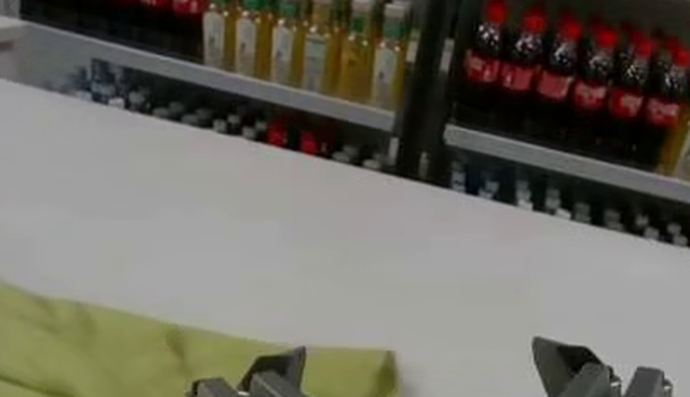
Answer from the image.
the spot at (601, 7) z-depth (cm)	124.0
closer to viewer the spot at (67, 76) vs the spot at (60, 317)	spot at (60, 317)
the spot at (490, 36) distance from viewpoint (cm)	106.3
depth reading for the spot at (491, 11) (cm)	104.6
